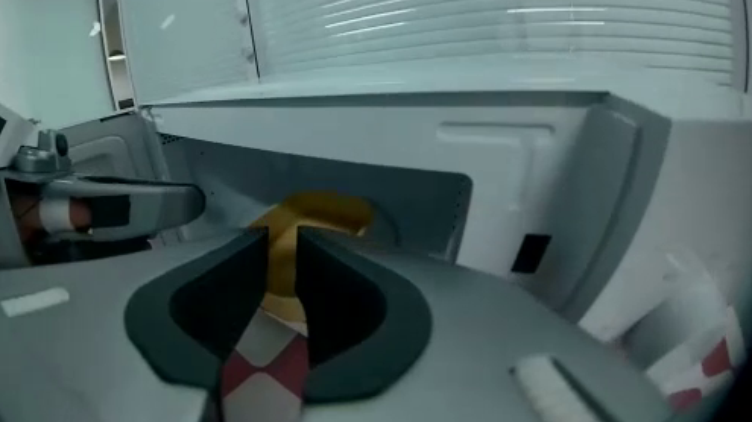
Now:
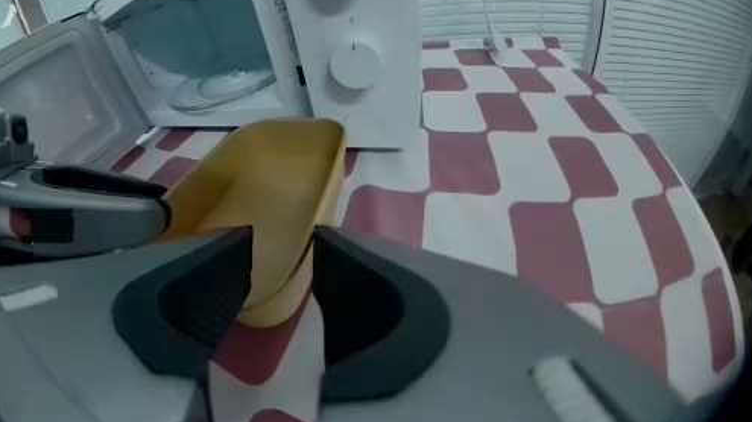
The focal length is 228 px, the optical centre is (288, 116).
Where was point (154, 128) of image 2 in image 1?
hidden
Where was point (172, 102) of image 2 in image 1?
hidden
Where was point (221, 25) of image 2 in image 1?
hidden
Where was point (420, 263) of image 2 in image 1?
on the gripper
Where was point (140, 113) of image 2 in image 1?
hidden
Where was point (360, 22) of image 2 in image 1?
out of view
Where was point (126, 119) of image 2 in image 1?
hidden
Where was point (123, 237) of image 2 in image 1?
on the gripper
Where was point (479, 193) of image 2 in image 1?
out of view
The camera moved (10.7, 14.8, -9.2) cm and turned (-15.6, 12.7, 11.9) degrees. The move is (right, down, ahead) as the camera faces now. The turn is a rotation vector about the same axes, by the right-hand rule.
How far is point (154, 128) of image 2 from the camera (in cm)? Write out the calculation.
Same point in image 1: hidden, so can't triangulate
Depth ≈ 40.4 cm
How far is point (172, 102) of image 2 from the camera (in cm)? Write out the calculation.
Same point in image 1: hidden, so can't triangulate
Depth ≈ 37.8 cm
